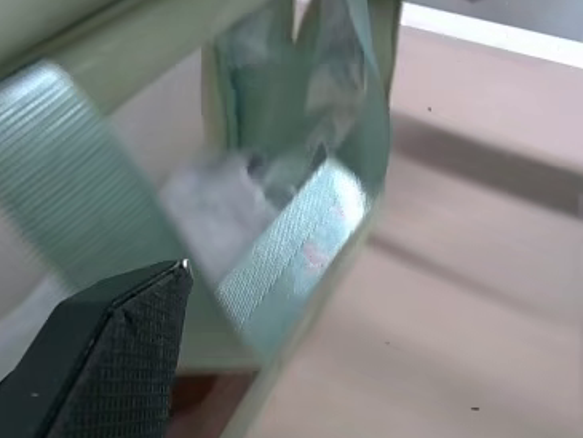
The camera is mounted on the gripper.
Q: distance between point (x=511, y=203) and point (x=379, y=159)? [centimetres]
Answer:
The distance is about 14.5 cm.
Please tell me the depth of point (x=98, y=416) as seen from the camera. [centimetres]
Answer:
6.9 cm or so.
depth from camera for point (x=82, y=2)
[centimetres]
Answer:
Its depth is about 12.9 cm.
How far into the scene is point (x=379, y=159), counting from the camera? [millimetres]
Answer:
About 256 mm from the camera.
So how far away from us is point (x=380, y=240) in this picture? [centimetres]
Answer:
Maybe 32.5 cm.
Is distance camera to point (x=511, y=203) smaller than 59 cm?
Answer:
yep
